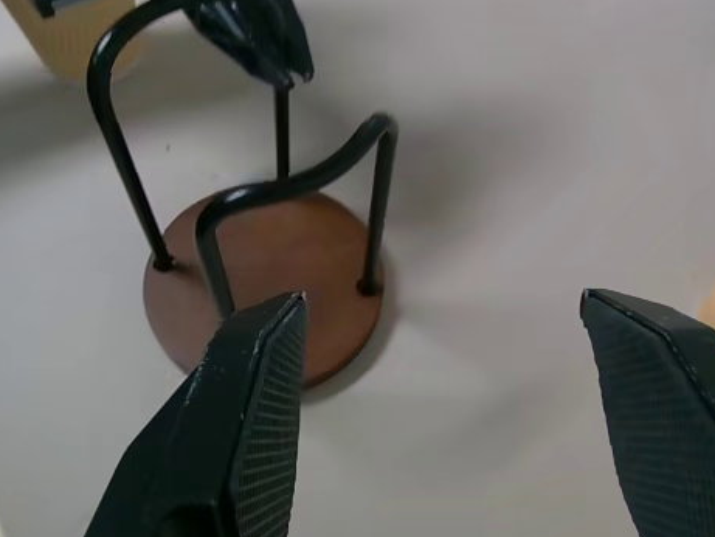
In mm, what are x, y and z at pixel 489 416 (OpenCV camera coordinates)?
(54, 61, 252)

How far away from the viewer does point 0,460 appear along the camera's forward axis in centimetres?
24.1

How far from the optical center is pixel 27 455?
0.242m

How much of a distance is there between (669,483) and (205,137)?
285 mm

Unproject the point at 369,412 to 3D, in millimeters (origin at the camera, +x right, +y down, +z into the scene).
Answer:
(5, 59, 254)

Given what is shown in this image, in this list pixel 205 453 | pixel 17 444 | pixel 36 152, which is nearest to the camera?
pixel 205 453

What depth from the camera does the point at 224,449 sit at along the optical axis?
0.212 feet

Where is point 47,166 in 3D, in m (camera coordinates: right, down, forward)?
(-0.153, -0.050, 0.304)

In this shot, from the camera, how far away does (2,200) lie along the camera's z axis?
294 mm

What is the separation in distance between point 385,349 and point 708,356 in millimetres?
198

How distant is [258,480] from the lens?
0.069m

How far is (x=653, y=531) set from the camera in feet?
0.253

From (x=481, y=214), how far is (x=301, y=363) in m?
0.223

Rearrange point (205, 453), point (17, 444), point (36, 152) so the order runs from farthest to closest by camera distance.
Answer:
point (36, 152) > point (17, 444) > point (205, 453)

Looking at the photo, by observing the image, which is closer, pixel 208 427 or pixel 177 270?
pixel 208 427

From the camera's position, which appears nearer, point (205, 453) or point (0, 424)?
point (205, 453)

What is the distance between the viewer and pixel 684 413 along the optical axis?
0.069 metres

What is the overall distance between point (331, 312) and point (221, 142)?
0.371 feet

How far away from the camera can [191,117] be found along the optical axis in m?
0.322

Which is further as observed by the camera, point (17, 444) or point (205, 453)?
point (17, 444)

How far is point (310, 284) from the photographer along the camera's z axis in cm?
27.1

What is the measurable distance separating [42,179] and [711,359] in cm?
30.6

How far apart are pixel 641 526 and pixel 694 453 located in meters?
0.020
